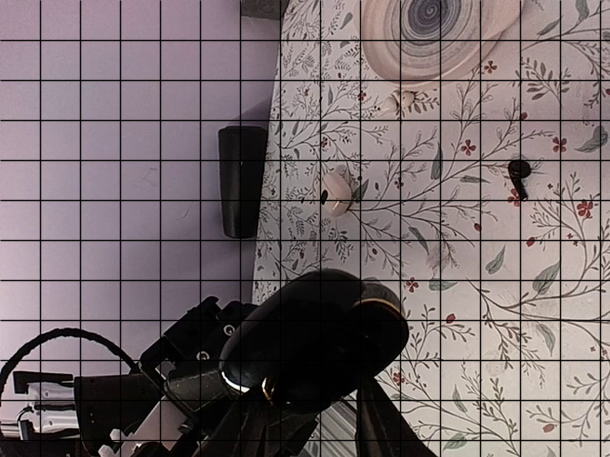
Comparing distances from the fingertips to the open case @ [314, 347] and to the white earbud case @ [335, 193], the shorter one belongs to the open case.
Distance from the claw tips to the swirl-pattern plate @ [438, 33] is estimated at 31.5 cm.
